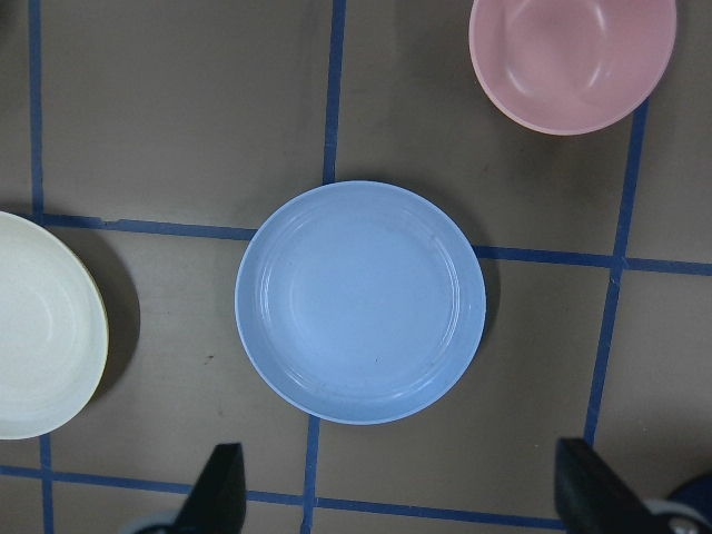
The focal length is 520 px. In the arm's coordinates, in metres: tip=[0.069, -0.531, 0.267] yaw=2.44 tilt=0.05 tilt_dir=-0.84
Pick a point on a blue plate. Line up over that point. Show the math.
Blue plate: at (359, 292)
Where the gripper would land: (389, 301)
Offset right in the picture ≈ -0.026 m
Offset up in the picture ≈ 0.009 m
Picture right, in the arm's axes = (cos(yaw), sin(yaw)) = (cos(2.44), sin(2.44)) = (-0.764, 0.645)
Picture up, in the arm's axes = (-sin(yaw), cos(yaw)) = (-0.645, -0.764)
Move = offset right × picture right + offset up × picture up = -0.026 × (-0.764, 0.645) + 0.009 × (-0.645, -0.764) = (0.014, -0.024) m
Goal = tip + move = (0.069, -0.531) + (0.014, -0.024) = (0.083, -0.555) m
Length of the move = √(0.014² + (-0.024)²) = 0.028 m
Lined up before the move (within 0.02 m)? 0.028 ≥ 0.02, so no
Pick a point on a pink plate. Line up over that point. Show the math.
Pink plate: at (564, 66)
Where the gripper would land: (389, 301)
Offset right in the picture ≈ 0.134 m
Offset up in the picture ≈ 0.182 m
Picture right, in the arm's axes = (cos(yaw), sin(yaw)) = (cos(2.44), sin(2.44)) = (-0.764, 0.645)
Picture up, in the arm's axes = (-sin(yaw), cos(yaw)) = (-0.645, -0.764)
Move = offset right × picture right + offset up × picture up = 0.134 × (-0.764, 0.645) + 0.182 × (-0.645, -0.764) = (-0.220, -0.053) m
Goal = tip + move = (0.069, -0.531) + (-0.220, -0.053) = (-0.151, -0.584) m
Length of the move = √((-0.220)² + (-0.053)²) = 0.226 m
Lined up before the move (within 0.02 m)? 0.226 ≥ 0.02, so no
